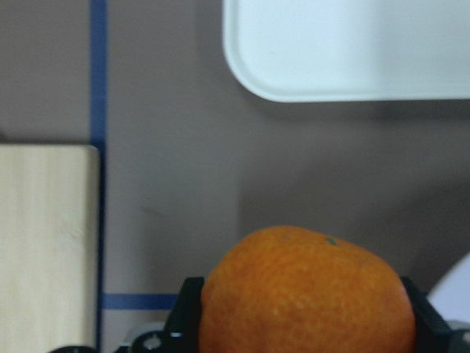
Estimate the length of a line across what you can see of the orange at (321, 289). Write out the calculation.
Real size ≈ 7.2 cm
Endpoints: (203, 289), (404, 289)
Apparent size = 404 - 203 = 201 px
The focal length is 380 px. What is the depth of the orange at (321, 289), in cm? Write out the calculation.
Depth = focal length * real size / apparent size = 380 * 7.2 / 201 = 13.6 cm
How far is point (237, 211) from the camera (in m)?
0.221
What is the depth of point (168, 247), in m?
0.222
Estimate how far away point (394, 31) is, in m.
0.213
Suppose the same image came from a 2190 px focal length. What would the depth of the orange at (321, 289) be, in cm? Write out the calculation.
Depth = focal length * real size / apparent size = 2190 * 7.2 / 201 = 78.4 cm
